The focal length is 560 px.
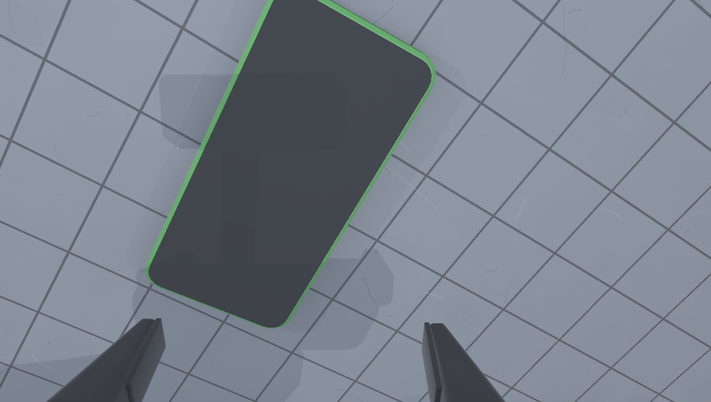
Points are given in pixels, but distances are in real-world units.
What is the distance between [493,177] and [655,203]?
0.269ft

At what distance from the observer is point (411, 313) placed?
0.286 m

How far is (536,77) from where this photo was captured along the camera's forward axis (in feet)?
0.770

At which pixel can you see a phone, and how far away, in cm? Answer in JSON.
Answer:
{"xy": [288, 159], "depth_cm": 23.5}

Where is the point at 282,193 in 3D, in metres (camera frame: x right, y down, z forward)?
(-0.032, -0.003, 0.242)

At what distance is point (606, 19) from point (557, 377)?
19.3cm

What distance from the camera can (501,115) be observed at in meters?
0.241

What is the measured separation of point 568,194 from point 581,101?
0.045m

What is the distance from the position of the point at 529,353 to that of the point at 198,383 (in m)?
0.180

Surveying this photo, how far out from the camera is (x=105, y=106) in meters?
0.229

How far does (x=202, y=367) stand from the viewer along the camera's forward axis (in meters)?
0.293

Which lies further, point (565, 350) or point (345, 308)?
point (565, 350)

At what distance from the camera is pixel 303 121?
0.228 meters

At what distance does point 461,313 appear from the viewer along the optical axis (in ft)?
0.944

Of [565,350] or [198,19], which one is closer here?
[198,19]

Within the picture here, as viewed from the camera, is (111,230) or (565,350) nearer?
(111,230)

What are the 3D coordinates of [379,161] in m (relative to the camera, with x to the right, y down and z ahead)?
(0.010, -0.017, 0.238)

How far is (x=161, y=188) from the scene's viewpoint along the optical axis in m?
0.247
